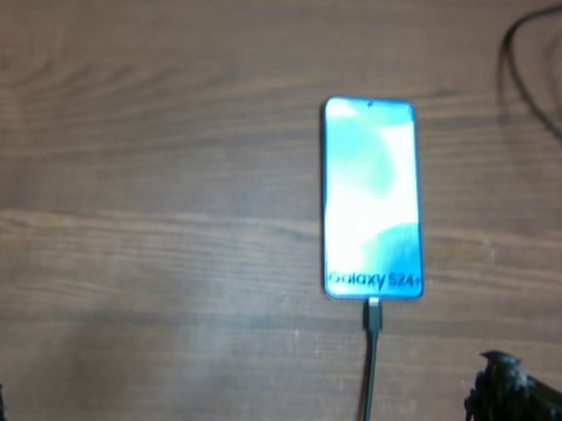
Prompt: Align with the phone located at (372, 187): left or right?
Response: right

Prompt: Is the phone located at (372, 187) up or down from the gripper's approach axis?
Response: down

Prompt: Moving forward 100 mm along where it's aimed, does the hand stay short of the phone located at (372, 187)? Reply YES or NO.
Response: YES

